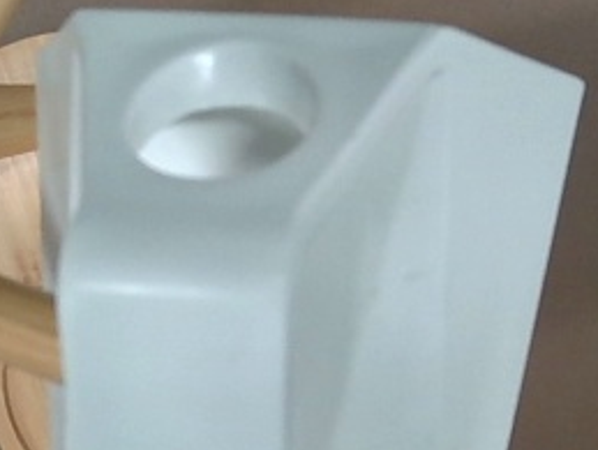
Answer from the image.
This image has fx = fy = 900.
- How much farther off is the spot at <557, 231> than the spot at <301, 68> in inches? Format: JSON
- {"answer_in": 10.3}
- How much farther off is the spot at <372, 227> than the spot at <132, 294> in inches? Format: JSON
- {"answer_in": 0.9}
- How much farther off is the spot at <402, 88> than the spot at <222, 317> in inches? Format: JSON
- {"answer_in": 0.8}
- What distance is the spot at <130, 132> from the camera at in inches? Format: JSON
- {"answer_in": 4.5}
- Estimate the distance that separates the spot at <132, 294> and the spot at <557, 231>. Answer in inches. Format: JSON
- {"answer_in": 12.3}
